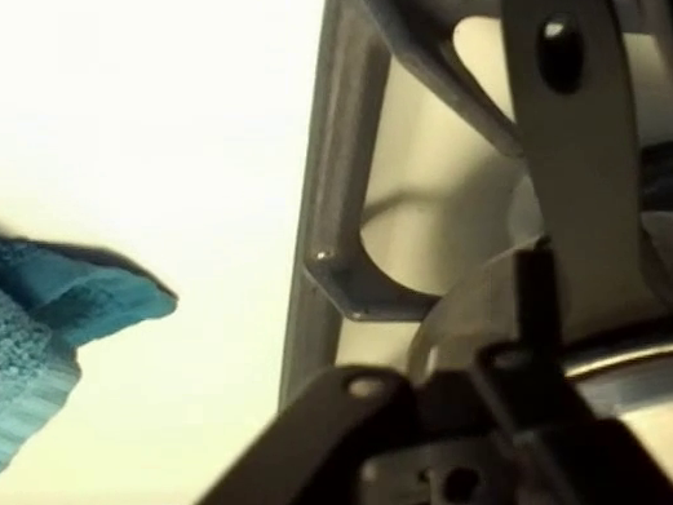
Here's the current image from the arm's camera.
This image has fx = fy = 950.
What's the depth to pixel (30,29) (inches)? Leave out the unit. 9.6
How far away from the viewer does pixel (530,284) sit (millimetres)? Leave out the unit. 147
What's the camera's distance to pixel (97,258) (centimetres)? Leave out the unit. 30.8
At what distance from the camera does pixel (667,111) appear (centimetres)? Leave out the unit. 29.0
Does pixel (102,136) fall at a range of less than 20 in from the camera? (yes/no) yes
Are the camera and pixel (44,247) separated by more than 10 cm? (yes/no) yes
